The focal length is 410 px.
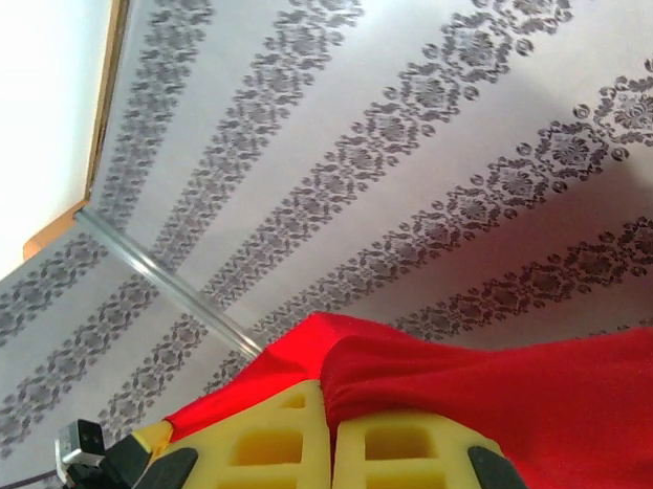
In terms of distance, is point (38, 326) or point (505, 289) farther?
point (38, 326)

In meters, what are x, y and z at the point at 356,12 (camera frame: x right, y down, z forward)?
(0.029, -0.224, 0.395)

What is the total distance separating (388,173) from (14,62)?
0.452m

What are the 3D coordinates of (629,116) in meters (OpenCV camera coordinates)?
(0.261, -0.110, 0.354)

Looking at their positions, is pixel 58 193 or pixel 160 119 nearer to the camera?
pixel 160 119

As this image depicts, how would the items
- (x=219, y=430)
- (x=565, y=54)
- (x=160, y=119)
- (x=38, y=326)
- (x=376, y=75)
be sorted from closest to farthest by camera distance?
(x=219, y=430) < (x=565, y=54) < (x=376, y=75) < (x=160, y=119) < (x=38, y=326)

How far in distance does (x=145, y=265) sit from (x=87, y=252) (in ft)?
0.373

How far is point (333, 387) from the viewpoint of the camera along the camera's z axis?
0.077 metres

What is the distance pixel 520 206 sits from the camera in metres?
0.456

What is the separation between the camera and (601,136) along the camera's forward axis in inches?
14.73

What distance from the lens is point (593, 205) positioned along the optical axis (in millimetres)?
420

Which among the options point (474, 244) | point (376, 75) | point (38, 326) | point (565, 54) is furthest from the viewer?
point (38, 326)

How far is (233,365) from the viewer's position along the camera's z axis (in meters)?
0.913

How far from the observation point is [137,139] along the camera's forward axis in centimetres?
66.0

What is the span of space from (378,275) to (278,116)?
27.5cm

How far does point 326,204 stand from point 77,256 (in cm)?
56.8

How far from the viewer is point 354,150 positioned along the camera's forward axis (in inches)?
19.70

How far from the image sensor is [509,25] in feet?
1.143

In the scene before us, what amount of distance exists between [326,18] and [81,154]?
0.534 meters

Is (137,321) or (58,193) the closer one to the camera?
(58,193)

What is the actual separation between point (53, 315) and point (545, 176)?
838 millimetres

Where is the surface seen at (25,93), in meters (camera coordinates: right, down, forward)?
(-0.379, -0.190, 0.513)

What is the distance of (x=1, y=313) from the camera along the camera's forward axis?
28.41 inches
